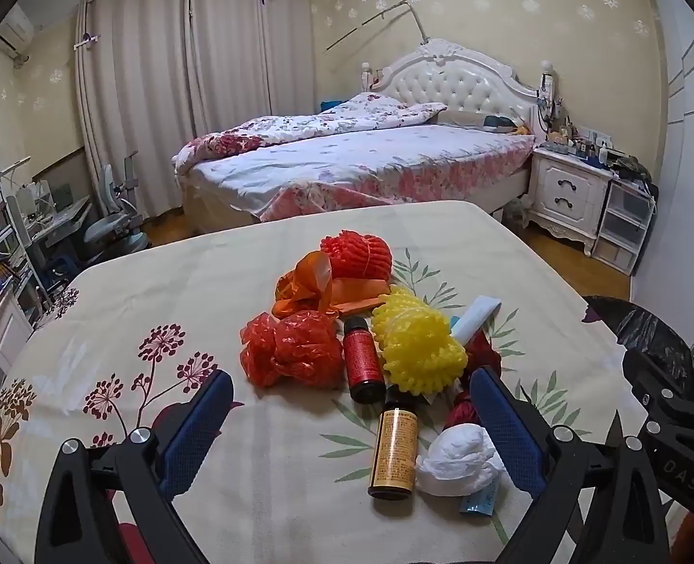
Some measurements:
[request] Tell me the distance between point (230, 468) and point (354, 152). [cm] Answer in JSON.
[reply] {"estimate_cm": 95}
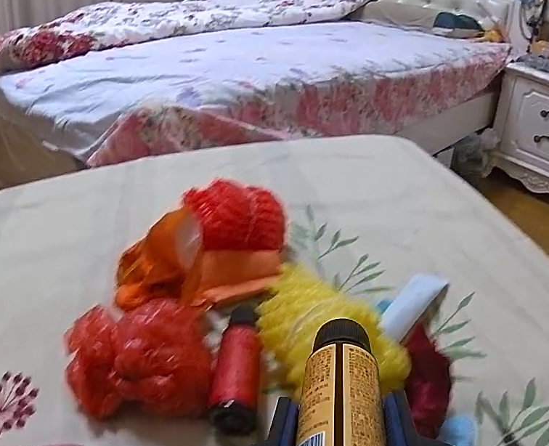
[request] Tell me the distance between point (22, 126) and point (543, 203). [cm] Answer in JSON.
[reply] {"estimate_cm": 194}
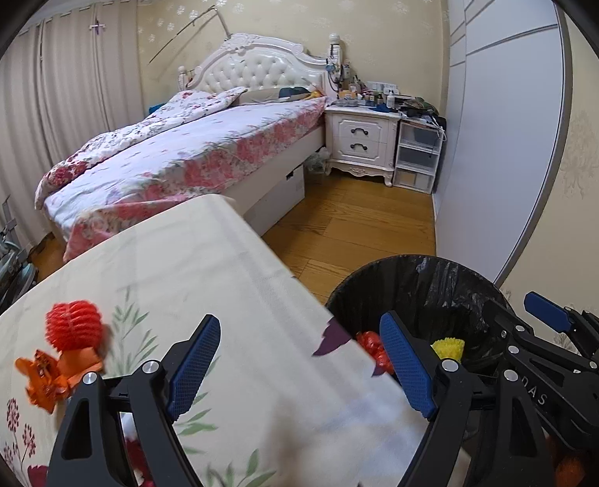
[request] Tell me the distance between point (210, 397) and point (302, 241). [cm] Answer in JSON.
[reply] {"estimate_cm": 114}
